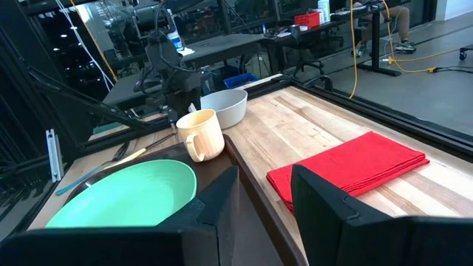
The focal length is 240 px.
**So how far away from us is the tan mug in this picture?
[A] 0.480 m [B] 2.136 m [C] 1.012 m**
[A]

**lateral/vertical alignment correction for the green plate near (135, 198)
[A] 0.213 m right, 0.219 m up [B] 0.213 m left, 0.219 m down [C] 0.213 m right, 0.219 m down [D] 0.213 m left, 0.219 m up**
[B]

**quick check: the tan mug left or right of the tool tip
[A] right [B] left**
[B]

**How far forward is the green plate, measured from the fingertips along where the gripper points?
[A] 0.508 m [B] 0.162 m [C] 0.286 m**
[C]

